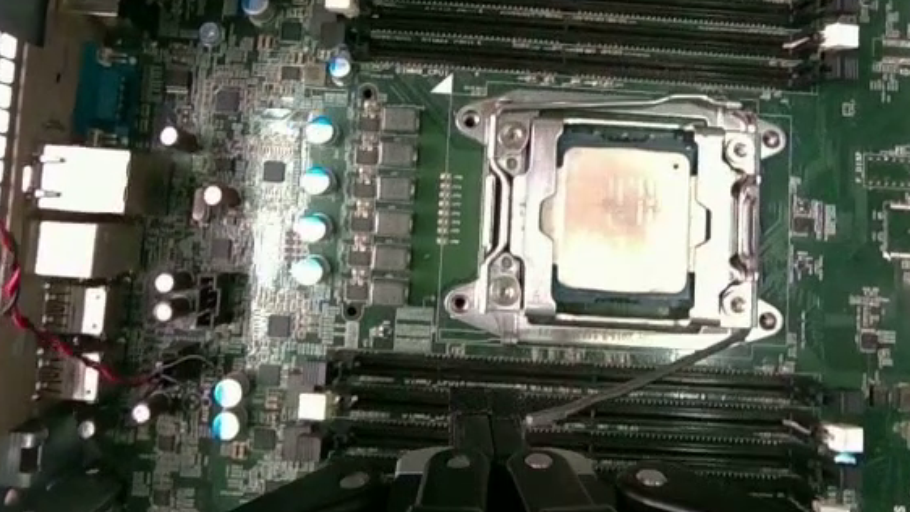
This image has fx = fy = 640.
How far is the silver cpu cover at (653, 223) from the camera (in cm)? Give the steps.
True size ≈ 8.3 cm
Opposite edges: (482, 218), (759, 227)
Size in the image = √((759 − 482)² + (227 − 218)²) = 277 px
Depth = focal length × true size / size in the image = 640 × 8.3 / 277 = 19.2 cm
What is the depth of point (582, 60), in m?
0.198
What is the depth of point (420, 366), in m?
0.188
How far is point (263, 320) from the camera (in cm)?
19.2
